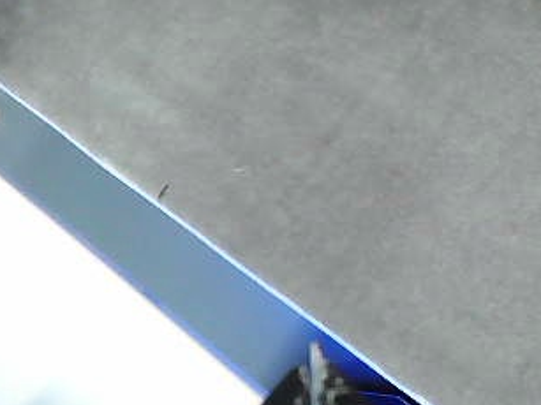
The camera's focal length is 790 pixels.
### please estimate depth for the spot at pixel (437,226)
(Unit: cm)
37.0 cm

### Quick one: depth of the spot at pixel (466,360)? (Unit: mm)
344 mm

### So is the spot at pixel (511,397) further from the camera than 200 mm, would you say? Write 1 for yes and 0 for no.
1

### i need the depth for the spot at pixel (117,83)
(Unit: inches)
19.3 in

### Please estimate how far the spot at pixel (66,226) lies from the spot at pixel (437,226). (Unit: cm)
22.4 cm

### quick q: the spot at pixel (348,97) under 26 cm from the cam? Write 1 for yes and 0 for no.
0

